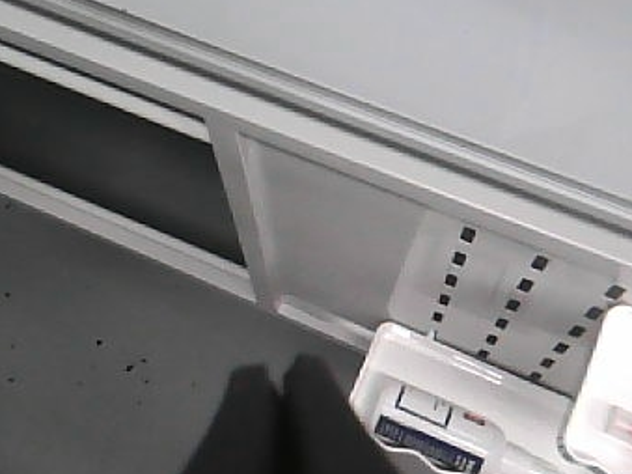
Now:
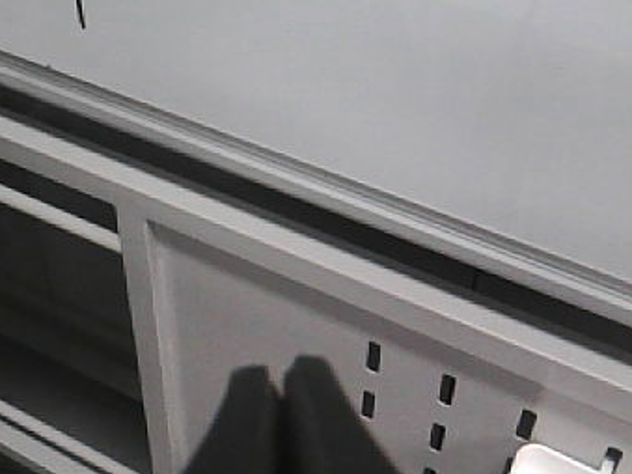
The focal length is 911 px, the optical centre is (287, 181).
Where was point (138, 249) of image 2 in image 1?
[229, 145]
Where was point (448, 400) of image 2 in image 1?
[540, 268]
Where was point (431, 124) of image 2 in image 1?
[549, 112]
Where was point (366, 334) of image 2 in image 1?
[461, 222]
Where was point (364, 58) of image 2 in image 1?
[480, 57]
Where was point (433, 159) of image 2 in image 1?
[548, 135]
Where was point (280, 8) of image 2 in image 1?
[387, 7]
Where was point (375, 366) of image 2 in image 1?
[469, 240]
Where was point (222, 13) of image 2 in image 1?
[320, 2]
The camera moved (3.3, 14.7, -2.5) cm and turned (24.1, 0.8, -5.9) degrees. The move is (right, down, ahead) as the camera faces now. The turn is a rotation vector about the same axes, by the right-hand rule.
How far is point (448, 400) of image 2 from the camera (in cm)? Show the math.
In image 1: (540, 268)
Lens distortion: small
Without the rotation = (540, 268) rotated by (-24.1, -0.8, 5.9) degrees = (530, 727)
Parallax in y = 727 - 400 = 327 px
Pixels from centre = 727 - 181 = 546 px
Depth = (focal length × move down - pixels from centre × move ahead) / parallax = (911 × 14.7 - 546 × (-2.5)) / 327 = (13391.7 - (-1365)) / 327 = 14756.7 / 327 = 45.1 cm
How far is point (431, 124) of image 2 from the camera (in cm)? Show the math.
In image 1: (549, 112)
Lens distortion: small
Without the rotation = (549, 112) rotated by (-24.1, -0.8, 5.9) degrees = (537, 537)
Parallax in y = 537 - 124 = 413 px
Pixels from centre = 537 - 181 = 356 px
Depth = (focal length × move down - pixels from centre × move ahead) / parallax = (911 × 14.7 - 356 × (-2.5)) / 413 = (13391.7 - (-890)) / 413 = 14281.7 / 413 = 34.6 cm
